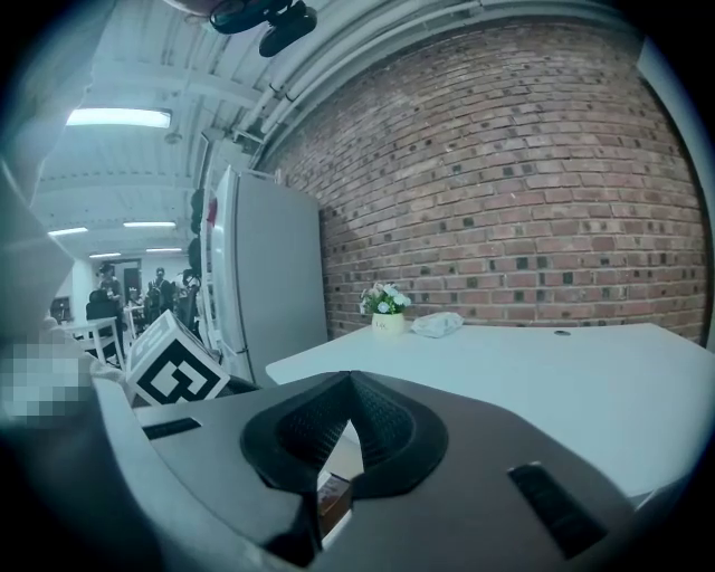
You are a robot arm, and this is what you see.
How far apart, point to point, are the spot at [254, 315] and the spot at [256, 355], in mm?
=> 183 mm
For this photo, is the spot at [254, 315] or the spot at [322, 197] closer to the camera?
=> The spot at [254, 315]
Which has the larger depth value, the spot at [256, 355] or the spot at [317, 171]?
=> The spot at [317, 171]
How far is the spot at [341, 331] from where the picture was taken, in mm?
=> 1010 mm
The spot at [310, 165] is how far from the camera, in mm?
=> 1050 mm
